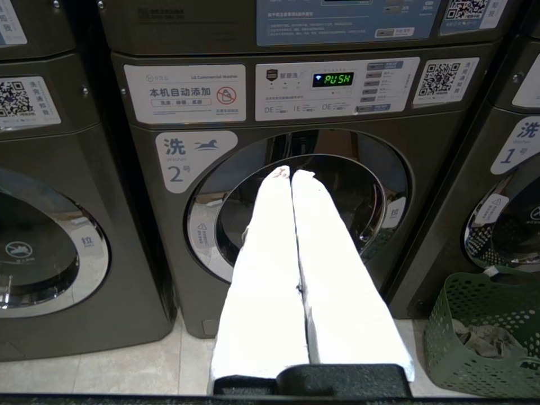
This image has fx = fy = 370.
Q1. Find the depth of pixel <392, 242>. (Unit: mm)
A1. About 1034 mm from the camera.

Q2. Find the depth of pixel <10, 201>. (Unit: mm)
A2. About 729 mm from the camera.

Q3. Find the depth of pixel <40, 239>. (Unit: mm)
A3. About 817 mm from the camera.

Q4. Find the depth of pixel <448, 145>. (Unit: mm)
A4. About 815 mm from the camera.

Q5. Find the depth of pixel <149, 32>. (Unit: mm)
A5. About 539 mm from the camera.

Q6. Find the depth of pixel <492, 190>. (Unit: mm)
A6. About 892 mm from the camera.

